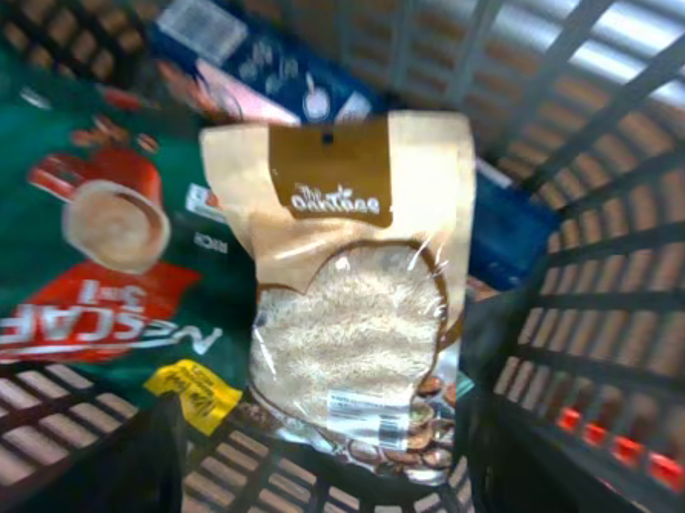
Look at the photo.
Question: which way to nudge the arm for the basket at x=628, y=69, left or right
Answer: right

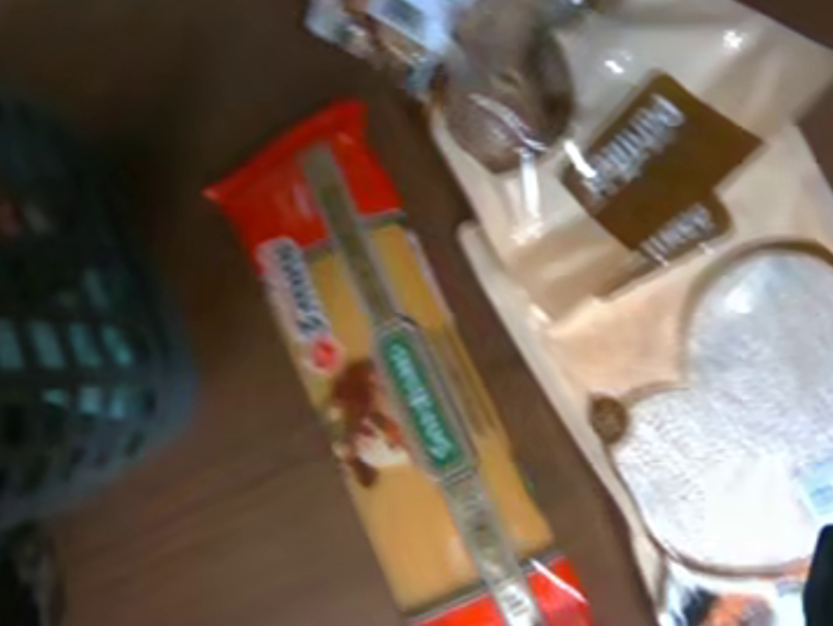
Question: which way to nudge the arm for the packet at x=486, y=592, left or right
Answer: right

